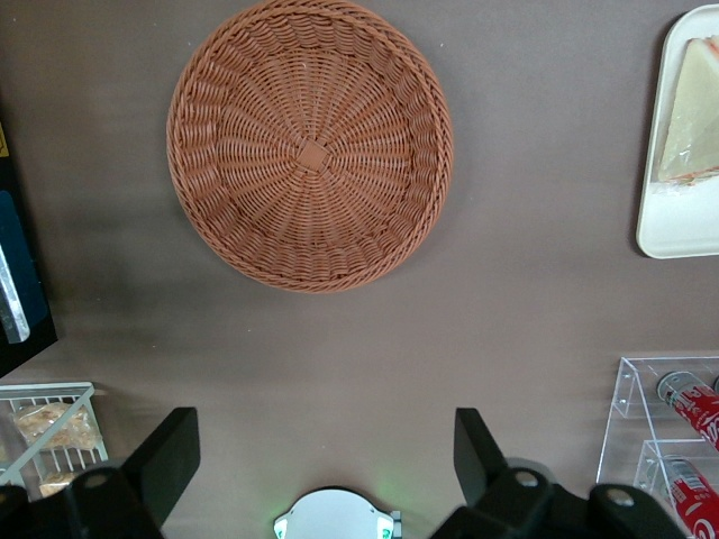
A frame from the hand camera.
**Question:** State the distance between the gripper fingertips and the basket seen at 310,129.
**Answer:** 38.2cm

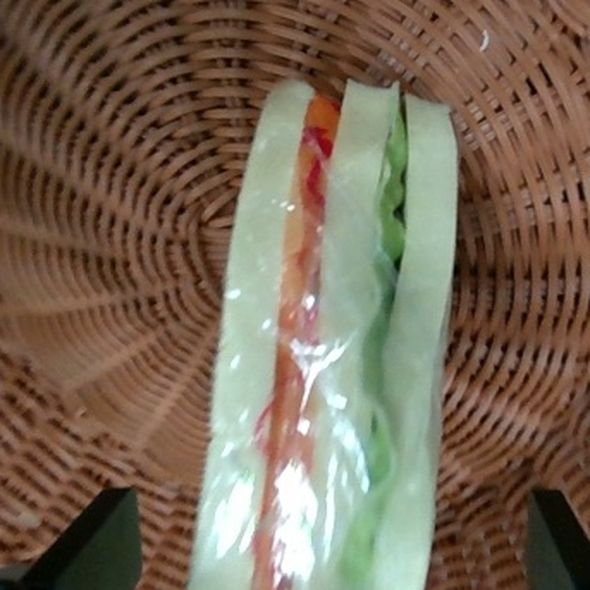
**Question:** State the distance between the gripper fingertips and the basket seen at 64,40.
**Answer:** 15.1cm

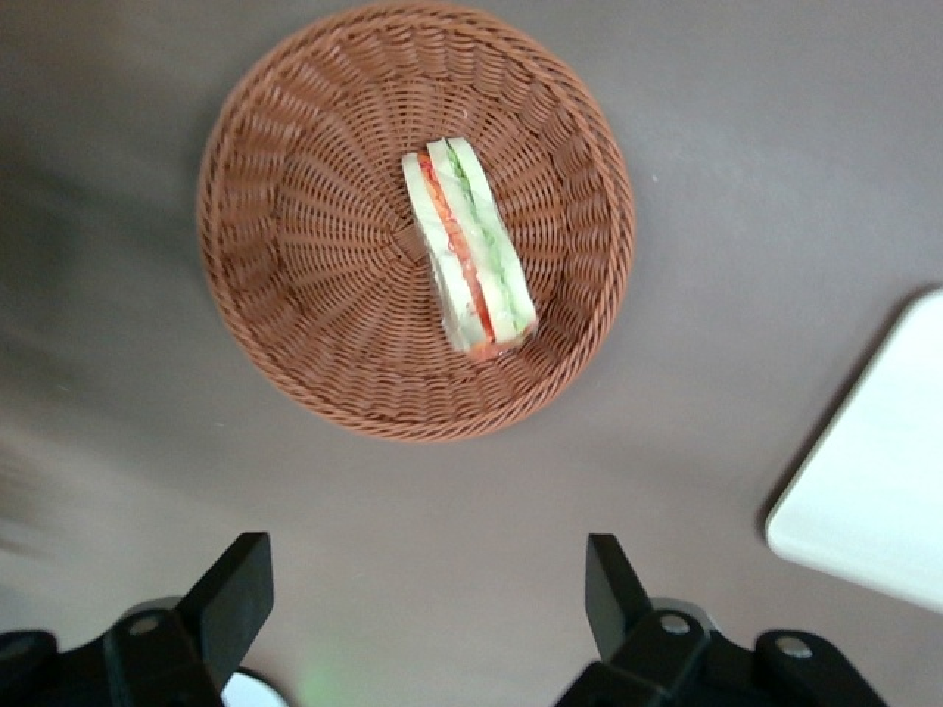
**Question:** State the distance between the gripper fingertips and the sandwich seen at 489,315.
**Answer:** 19.2cm

